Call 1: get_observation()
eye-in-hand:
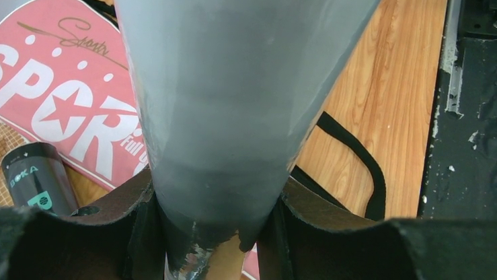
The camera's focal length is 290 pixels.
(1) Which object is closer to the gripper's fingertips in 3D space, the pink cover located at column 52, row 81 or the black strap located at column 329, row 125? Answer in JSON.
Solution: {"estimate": "black strap"}
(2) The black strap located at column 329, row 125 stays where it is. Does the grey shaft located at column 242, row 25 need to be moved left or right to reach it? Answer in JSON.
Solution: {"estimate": "right"}
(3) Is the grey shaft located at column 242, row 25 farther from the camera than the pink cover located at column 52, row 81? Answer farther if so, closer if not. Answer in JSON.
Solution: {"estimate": "closer"}
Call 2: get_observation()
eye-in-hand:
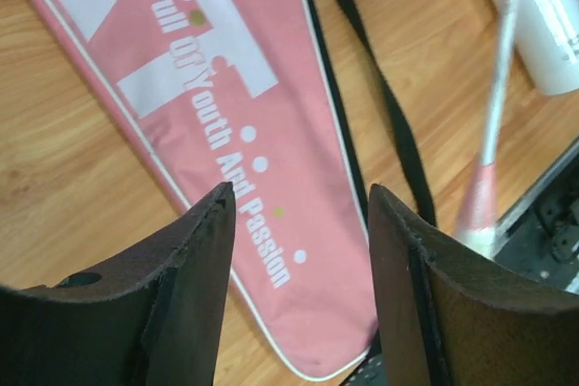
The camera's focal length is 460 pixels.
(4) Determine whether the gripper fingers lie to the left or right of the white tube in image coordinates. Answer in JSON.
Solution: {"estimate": "left"}
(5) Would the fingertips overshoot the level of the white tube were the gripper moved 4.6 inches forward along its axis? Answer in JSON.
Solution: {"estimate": false}
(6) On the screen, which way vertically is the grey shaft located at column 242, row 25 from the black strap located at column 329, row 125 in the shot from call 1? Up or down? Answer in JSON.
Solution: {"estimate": "up"}
